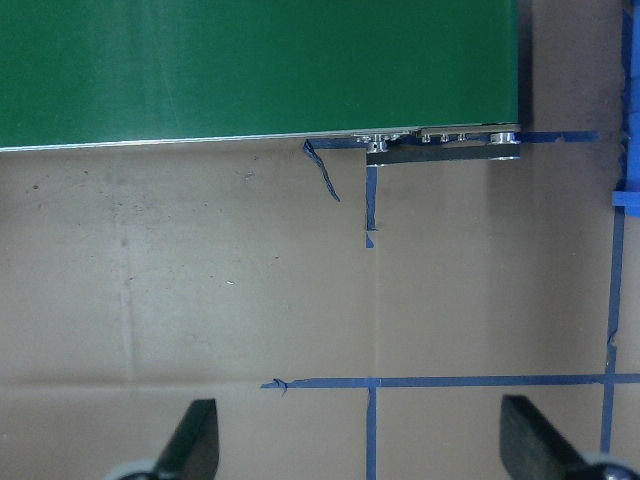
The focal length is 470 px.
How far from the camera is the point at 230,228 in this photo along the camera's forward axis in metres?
0.457

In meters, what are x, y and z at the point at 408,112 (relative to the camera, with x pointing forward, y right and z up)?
(0.370, 0.069, 0.101)

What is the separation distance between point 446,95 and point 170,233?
286mm

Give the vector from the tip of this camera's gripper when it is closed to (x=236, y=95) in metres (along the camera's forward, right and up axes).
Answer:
(0.213, -0.080, 0.174)

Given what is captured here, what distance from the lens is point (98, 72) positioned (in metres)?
0.375

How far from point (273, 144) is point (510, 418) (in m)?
0.357

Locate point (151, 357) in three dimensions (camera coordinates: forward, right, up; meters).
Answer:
(0.475, -0.174, -0.120)

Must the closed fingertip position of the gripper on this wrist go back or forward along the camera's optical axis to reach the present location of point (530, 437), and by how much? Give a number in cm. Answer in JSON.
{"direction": "back", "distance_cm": 3.7}

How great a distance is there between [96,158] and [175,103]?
13.1cm

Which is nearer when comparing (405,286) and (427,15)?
(427,15)

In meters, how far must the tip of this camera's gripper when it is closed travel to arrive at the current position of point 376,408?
0.338

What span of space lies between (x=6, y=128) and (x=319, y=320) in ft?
1.054

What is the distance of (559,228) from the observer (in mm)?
450

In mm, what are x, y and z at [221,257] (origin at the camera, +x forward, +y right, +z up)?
(461, -100, -17)

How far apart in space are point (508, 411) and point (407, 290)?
32.3 centimetres

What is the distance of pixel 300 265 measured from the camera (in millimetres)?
460

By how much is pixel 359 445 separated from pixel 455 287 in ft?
0.626

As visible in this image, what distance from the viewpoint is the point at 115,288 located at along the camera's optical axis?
467 mm

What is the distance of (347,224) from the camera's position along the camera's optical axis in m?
0.454

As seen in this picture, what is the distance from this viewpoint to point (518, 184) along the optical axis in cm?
44.6

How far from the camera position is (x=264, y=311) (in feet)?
1.530

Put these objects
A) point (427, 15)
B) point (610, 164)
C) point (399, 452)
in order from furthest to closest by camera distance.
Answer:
point (399, 452) → point (610, 164) → point (427, 15)

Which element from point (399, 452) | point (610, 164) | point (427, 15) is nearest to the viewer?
point (427, 15)

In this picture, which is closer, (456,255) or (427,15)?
(427,15)

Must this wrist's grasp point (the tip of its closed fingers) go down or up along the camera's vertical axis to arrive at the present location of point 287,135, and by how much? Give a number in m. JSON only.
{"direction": "up", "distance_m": 0.142}

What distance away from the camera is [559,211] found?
44.8cm

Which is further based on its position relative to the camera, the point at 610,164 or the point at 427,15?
the point at 610,164
